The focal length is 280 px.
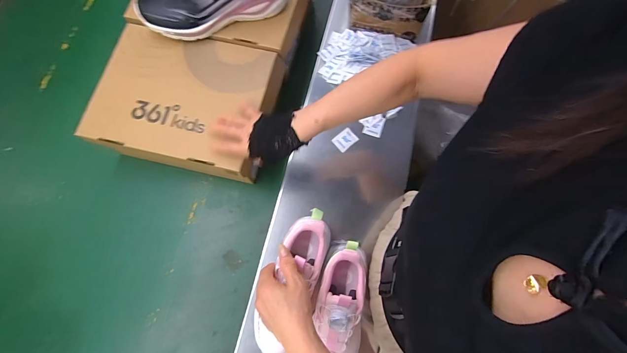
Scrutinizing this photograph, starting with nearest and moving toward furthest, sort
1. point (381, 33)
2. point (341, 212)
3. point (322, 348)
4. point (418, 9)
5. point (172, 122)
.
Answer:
point (322, 348) → point (172, 122) → point (418, 9) → point (381, 33) → point (341, 212)

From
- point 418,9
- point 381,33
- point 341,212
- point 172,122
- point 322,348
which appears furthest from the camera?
point 341,212

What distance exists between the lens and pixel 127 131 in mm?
488

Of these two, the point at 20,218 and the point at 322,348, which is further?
the point at 20,218

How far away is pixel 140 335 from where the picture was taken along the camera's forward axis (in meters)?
0.51

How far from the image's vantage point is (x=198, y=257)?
548 mm

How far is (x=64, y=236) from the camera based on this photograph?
545 mm

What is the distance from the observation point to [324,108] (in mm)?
403

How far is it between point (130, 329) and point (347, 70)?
64.5 centimetres

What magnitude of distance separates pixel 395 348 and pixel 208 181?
447 millimetres

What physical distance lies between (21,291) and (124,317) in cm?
19.4

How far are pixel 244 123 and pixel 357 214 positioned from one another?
38.2cm

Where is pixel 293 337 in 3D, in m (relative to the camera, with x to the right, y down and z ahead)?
(-0.023, 0.184, 0.322)

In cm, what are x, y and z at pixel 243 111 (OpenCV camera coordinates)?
(-11.8, -10.9, 47.4)

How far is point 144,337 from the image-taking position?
50.7 cm

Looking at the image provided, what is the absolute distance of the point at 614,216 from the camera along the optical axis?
14.1 cm

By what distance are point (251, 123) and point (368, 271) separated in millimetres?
305

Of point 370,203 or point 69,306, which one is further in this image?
point 370,203

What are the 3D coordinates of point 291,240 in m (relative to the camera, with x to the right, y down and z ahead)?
(-0.034, 0.097, 0.431)

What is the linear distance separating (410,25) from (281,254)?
0.53 meters

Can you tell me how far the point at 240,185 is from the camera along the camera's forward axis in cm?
57.7

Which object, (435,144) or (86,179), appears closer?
(86,179)

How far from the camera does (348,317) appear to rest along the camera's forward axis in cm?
39.9
